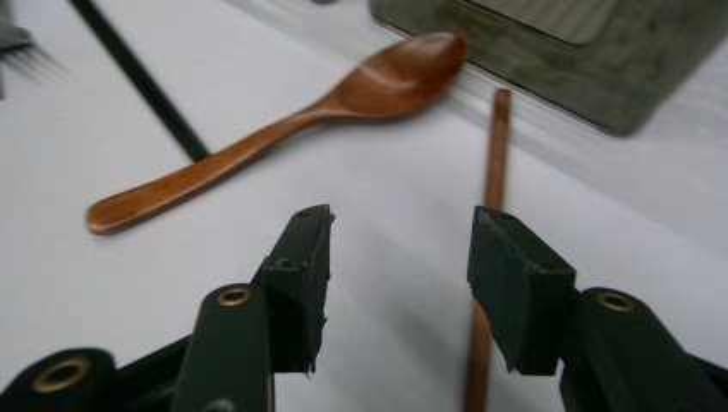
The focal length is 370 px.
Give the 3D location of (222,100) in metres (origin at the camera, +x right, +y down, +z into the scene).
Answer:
(-0.072, -0.054, 0.189)

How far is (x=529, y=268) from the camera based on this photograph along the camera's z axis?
0.069m

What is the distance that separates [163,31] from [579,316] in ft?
0.831

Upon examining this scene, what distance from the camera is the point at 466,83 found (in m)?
0.184

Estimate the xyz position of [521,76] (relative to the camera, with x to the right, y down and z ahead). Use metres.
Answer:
(0.073, -0.060, 0.173)

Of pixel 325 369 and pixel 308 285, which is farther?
pixel 325 369

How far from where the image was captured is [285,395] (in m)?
0.122

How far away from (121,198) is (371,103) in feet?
0.381

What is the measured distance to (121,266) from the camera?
149 millimetres

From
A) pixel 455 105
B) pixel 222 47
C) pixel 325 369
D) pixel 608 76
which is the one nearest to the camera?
pixel 325 369

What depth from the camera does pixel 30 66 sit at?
0.215 metres

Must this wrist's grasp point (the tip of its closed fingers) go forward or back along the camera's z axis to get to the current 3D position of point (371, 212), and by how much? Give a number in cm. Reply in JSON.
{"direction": "forward", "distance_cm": 3.8}

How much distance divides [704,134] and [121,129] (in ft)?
0.893

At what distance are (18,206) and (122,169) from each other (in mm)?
48

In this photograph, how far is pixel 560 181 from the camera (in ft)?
0.510

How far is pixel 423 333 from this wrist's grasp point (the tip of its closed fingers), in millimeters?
41

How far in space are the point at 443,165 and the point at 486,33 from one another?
0.066 metres

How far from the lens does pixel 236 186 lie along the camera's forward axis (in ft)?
0.536

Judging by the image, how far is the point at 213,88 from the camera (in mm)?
194

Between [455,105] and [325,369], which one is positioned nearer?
[325,369]

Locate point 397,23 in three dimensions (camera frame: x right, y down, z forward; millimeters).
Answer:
(18, -98, 199)

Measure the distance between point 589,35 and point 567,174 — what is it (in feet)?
0.177

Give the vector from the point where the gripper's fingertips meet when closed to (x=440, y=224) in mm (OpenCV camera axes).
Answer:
(21, 0, 33)

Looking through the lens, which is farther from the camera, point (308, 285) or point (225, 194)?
point (225, 194)

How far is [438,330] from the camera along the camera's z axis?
0.127 meters

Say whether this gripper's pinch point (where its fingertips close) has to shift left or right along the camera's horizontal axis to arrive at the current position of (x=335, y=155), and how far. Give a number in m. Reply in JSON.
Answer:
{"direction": "left", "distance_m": 0.021}

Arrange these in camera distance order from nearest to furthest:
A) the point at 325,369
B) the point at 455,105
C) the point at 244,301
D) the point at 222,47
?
the point at 244,301 < the point at 325,369 < the point at 455,105 < the point at 222,47
